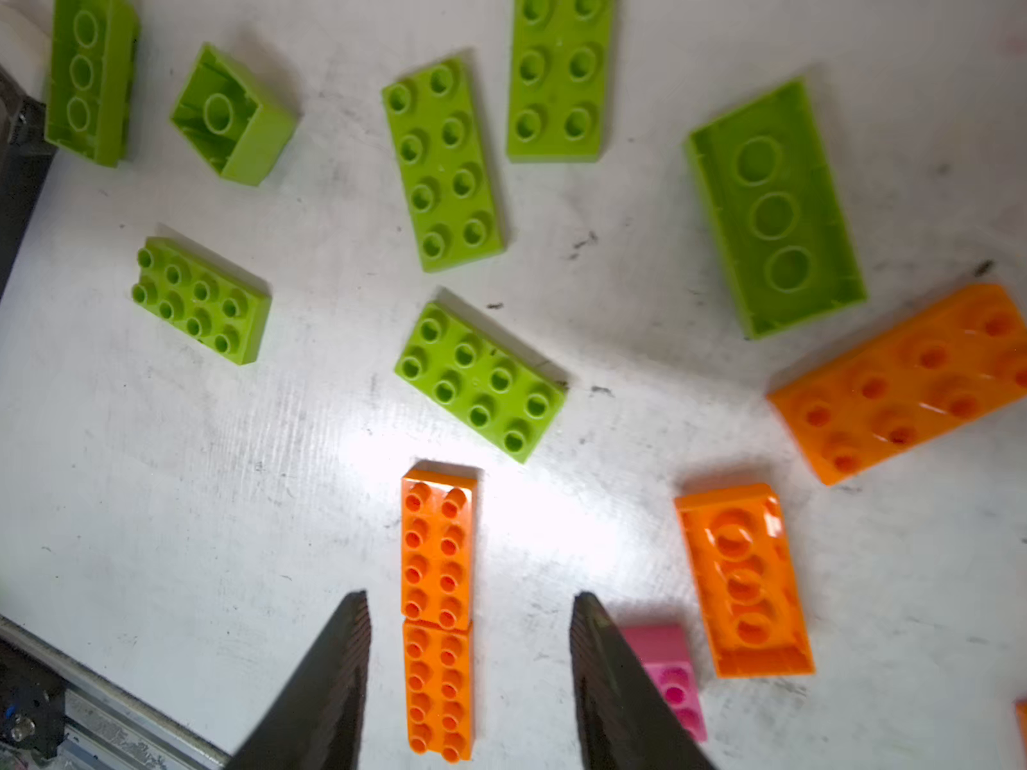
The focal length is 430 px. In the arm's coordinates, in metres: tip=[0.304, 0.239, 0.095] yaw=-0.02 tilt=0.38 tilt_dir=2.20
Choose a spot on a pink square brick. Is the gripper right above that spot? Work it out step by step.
Pink square brick: pixel (660, 643)
Going straight down, the gripper lands at: (523, 472)
Gap right in the picture ≈ 0.055 m
Gap up in the picture ≈ -0.057 m
Picture right, in the arm's axes = (cos(yaw), sin(yaw)) = (cos(-0.02), sin(-0.02)) = (1.000, -0.020)
Picture up, in the arm's axes = (-sin(yaw), cos(yaw)) = (0.020, 1.000)
Move = gap right × picture right + gap up × picture up = 0.055 × (1.000, -0.020) + (-0.057) × (0.020, 1.000) = (0.054, -0.058) m
New position = tip + move = (0.304, 0.239) + (0.054, -0.058) = (0.358, 0.181) m
Length of the move = √(0.054² + (-0.058)²) = 0.079 m
Lined up (within 0.02 m)? 0.079 ≥ 0.02, so no
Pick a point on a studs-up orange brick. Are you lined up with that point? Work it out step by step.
Studs-up orange brick: pixel (959, 362)
Going straight down, the gripper lands at: (523, 472)
Gap right in the picture ≈ 0.130 m
Gap up in the picture ≈ 0.049 m
Picture right, in the arm's axes = (cos(yaw), sin(yaw)) = (cos(-0.02), sin(-0.02)) = (1.000, -0.020)
Picture up, in the arm's axes = (-sin(yaw), cos(yaw)) = (0.020, 1.000)
Move = gap right × picture right + gap up × picture up = 0.130 × (1.000, -0.020) + 0.049 × (0.020, 1.000) = (0.131, 0.046) m
New position = tip + move = (0.304, 0.239) + (0.131, 0.046) = (0.435, 0.285) m
Length of the move = √(0.131² + 0.046²) = 0.139 m
Lined up (within 0.02 m)? 0.139 ≥ 0.02, so no
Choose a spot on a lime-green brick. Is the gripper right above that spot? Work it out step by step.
Lime-green brick: pixel (194, 295)
Going straight down, the gripper lands at: (523, 472)
Gap right in the picture ≈ -0.142 m
Gap up in the picture ≈ 0.067 m
Picture right, in the arm's axes = (cos(yaw), sin(yaw)) = (cos(-0.02), sin(-0.02)) = (1.000, -0.020)
Picture up, in the arm's axes = (-sin(yaw), cos(yaw)) = (0.020, 1.000)
Move = gap right × picture right + gap up × picture up = -0.142 × (1.000, -0.020) + 0.067 × (0.020, 1.000) = (-0.141, 0.070) m
New position = tip + move = (0.304, 0.239) + (-0.141, 0.070) = (0.163, 0.309) m
Length of the move = √((-0.141)² + 0.070²) = 0.157 m
Lined up (within 0.02 m)? 0.157 ≥ 0.02, so no
